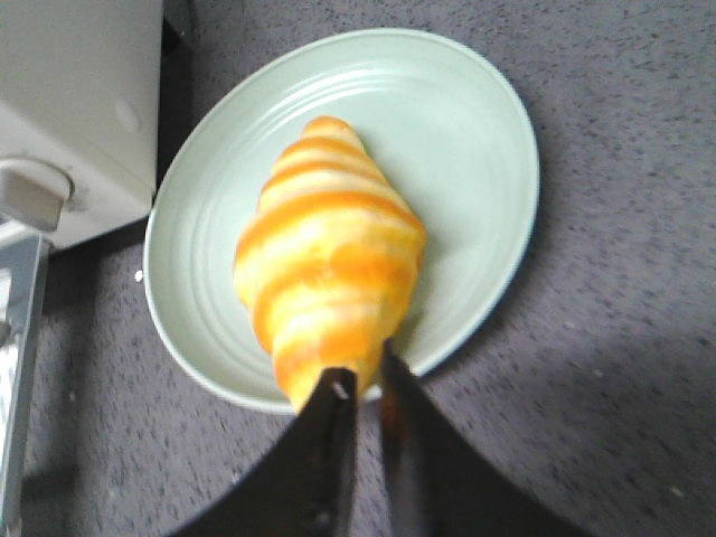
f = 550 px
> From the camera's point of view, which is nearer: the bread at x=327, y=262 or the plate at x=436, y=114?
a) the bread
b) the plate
a)
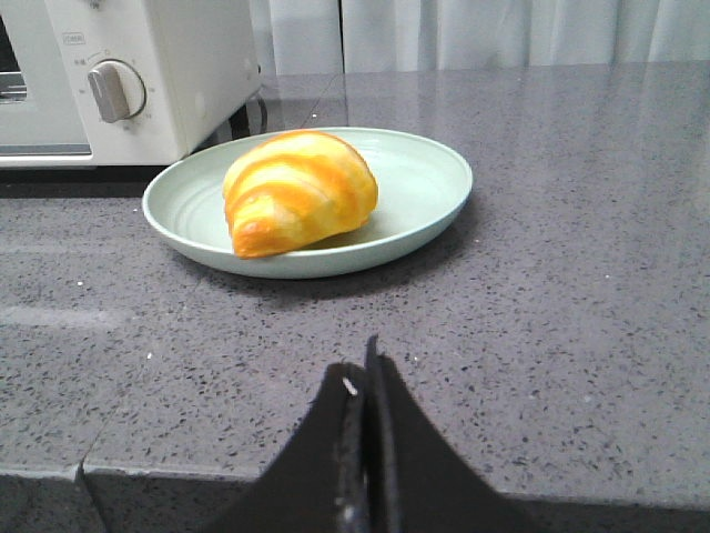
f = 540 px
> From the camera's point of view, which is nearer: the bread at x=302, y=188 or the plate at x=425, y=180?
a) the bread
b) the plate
a)
